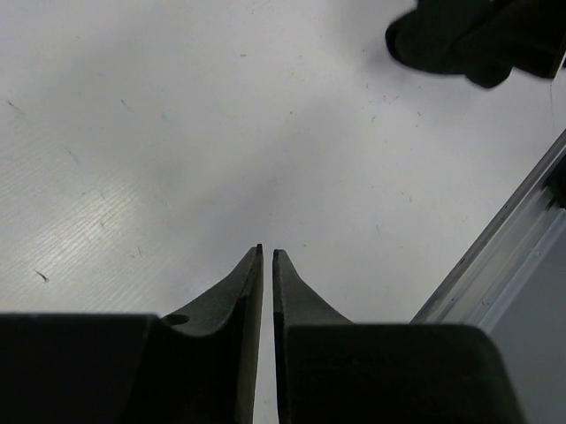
From the lens, point <26, 156> is about 11.3 in away.
The distance between the camera and point <119, 83> comes out to 12.3 in.
Checking point <517, 228> against point <382, 177>, the farther from the camera turns out to be point <517, 228>.
